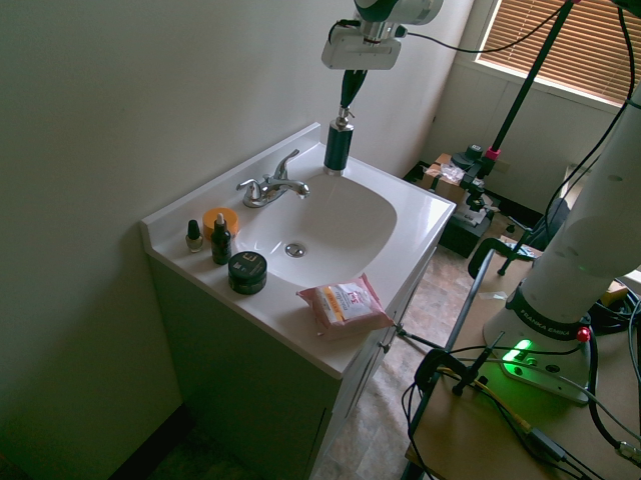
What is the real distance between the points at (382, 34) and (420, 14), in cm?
11.4
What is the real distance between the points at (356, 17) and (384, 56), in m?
0.122
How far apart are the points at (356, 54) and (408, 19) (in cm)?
15.3
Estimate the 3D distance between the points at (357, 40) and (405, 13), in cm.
14.6
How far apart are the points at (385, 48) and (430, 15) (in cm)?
16.6
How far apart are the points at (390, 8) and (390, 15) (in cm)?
2.1
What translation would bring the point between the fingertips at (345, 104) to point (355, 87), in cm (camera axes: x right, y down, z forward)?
2.1, -2.8, -3.7
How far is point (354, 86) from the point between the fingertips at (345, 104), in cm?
5.4
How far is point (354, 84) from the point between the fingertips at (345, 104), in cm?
5.8
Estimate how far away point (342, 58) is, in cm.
84.7
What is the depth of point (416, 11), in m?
0.720
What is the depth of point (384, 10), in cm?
68.0
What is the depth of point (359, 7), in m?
0.702
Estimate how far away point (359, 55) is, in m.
0.868
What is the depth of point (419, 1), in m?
0.706
